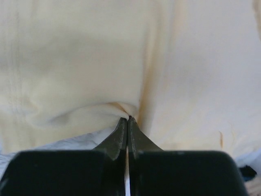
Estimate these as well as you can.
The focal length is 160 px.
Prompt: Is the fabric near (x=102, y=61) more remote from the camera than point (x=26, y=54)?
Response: yes

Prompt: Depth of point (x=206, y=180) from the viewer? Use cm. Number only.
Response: 3.0

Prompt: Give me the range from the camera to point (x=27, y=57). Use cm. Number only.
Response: 11.6

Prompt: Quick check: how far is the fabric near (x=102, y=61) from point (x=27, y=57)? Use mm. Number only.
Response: 56

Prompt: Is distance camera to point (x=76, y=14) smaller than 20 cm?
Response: yes

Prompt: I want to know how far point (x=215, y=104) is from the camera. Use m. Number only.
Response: 0.245

